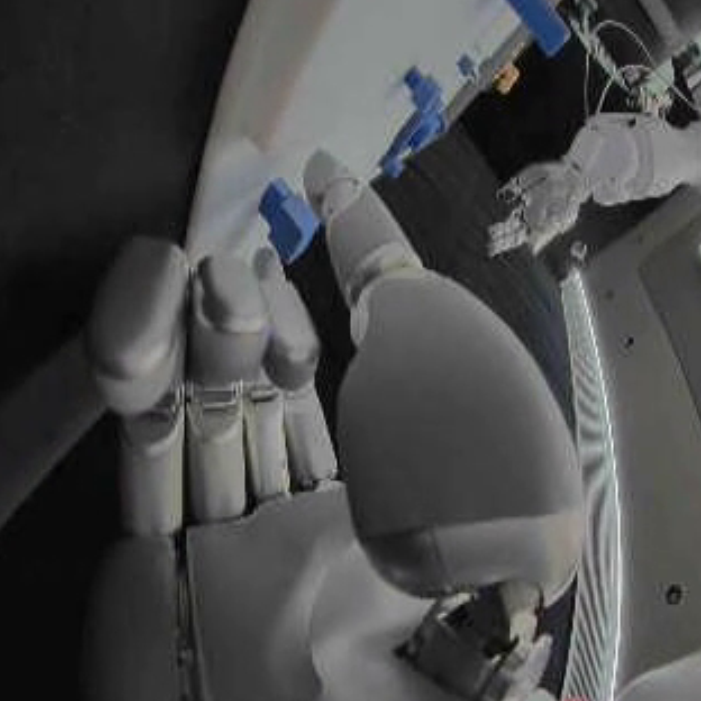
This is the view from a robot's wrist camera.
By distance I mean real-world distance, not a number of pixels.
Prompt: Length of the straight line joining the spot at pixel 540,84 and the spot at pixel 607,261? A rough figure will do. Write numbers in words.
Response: one hundred thirty-two centimetres

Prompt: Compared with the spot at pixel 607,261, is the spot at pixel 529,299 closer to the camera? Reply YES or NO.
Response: YES

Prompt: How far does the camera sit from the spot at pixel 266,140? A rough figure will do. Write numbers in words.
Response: seven centimetres

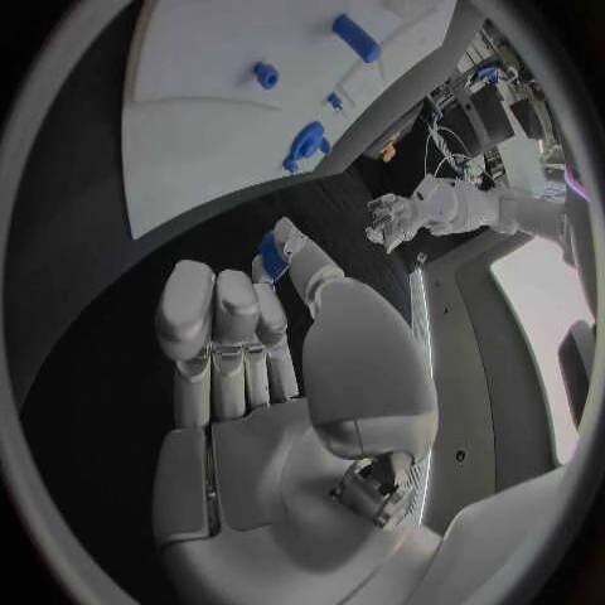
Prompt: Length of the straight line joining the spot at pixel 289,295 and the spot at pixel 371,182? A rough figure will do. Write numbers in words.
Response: two hundred twenty-two centimetres

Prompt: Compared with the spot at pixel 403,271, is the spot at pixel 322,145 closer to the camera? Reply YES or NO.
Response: YES

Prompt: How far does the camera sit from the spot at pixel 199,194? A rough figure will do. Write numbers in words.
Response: sixteen centimetres

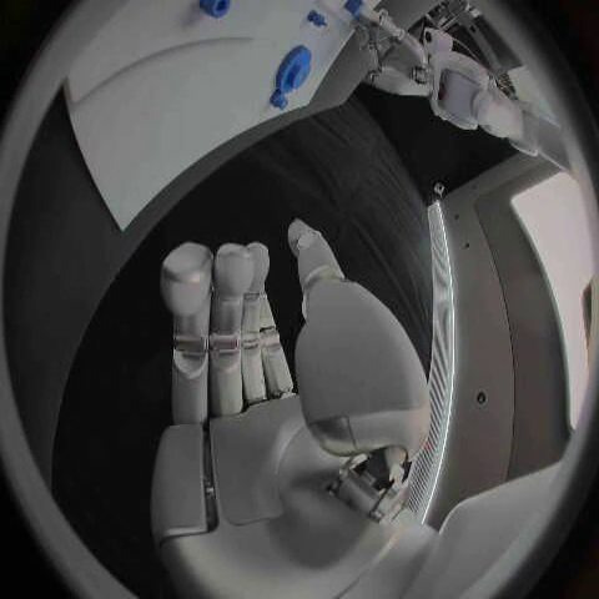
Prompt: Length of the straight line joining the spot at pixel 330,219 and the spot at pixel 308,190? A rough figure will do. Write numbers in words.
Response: sixteen centimetres

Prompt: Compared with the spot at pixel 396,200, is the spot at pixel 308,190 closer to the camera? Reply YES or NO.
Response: YES

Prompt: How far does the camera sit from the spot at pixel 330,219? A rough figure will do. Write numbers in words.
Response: eighty-two centimetres

